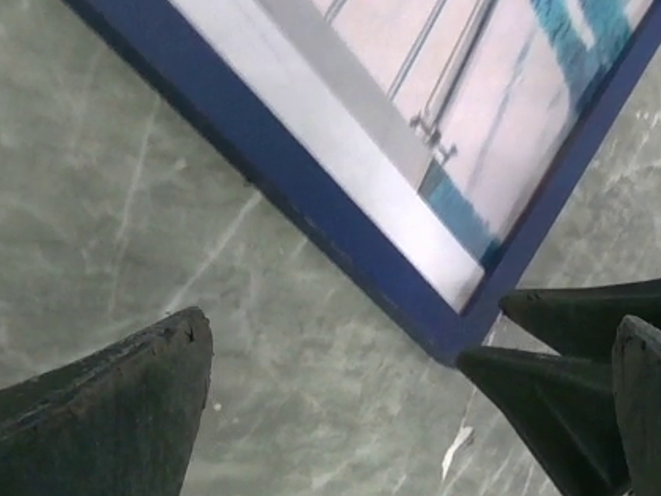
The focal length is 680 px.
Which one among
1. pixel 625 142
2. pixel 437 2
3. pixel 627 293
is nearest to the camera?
pixel 627 293

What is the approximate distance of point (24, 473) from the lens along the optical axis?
89mm

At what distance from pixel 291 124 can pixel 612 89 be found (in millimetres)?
213

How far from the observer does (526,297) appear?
29.3cm

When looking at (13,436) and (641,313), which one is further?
(641,313)

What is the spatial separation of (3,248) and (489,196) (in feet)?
0.72

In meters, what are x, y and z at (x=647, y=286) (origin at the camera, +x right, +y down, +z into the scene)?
(0.128, 0.016, 0.259)

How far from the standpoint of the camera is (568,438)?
253 millimetres

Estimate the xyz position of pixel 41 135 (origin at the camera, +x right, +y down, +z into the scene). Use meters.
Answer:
(-0.092, -0.037, 0.237)

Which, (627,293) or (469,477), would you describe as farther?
(469,477)

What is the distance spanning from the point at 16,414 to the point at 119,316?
0.554 feet

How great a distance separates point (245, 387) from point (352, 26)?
0.519 ft

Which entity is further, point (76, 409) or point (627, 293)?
point (627, 293)

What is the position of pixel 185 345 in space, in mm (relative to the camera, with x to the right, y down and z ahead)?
(-28, 19, 139)

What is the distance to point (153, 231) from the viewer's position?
0.26 m

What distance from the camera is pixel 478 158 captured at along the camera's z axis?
33.8cm

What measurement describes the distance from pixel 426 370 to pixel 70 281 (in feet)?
0.59

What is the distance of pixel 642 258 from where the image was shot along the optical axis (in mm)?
459

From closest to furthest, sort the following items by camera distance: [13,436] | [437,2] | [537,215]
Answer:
[13,436] < [437,2] < [537,215]

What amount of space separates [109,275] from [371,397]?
14.0cm

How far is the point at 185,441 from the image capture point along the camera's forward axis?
0.14 metres

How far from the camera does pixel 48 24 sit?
0.764ft

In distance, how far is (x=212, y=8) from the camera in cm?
25.5
